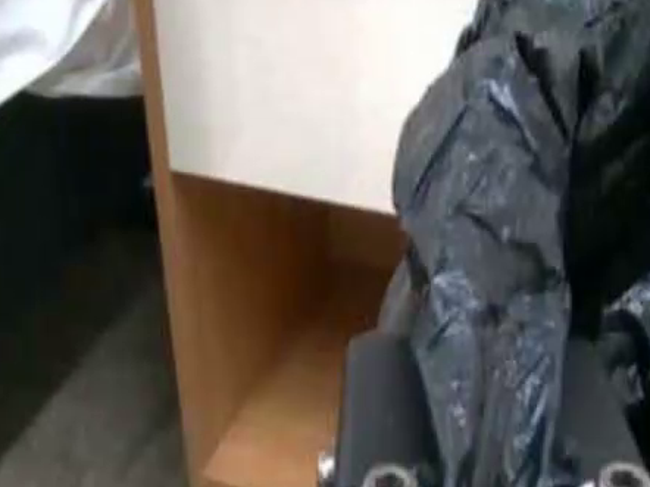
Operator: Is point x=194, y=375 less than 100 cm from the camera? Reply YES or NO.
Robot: YES.
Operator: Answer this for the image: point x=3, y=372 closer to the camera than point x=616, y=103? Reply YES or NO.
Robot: NO.
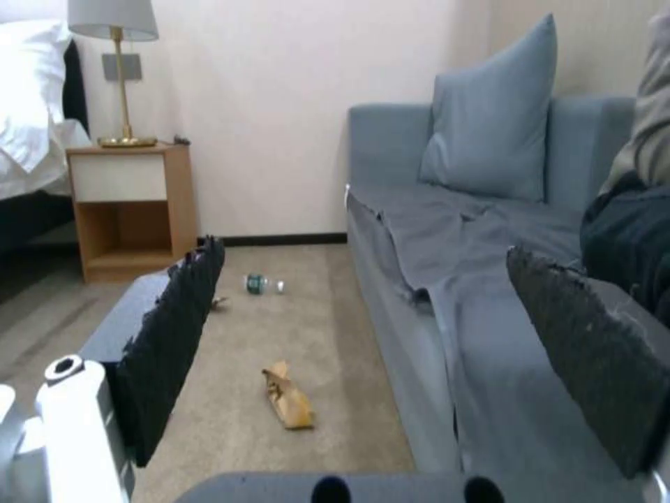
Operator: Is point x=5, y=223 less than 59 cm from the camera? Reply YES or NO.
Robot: NO.
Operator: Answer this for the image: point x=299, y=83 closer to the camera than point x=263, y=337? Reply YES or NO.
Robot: NO.
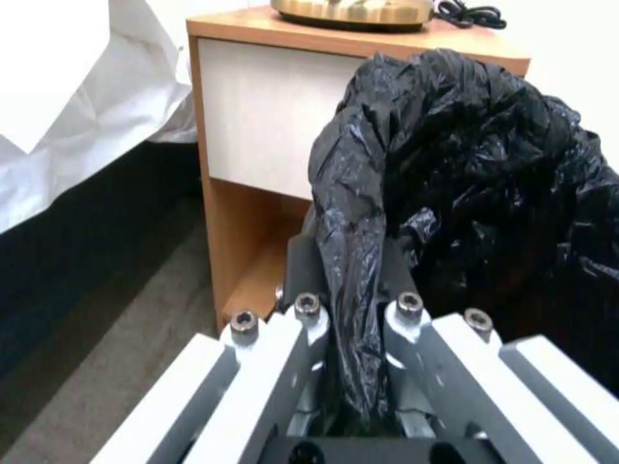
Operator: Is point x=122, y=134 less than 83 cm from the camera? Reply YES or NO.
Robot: YES.
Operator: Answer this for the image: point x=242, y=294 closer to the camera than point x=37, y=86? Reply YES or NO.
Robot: NO.
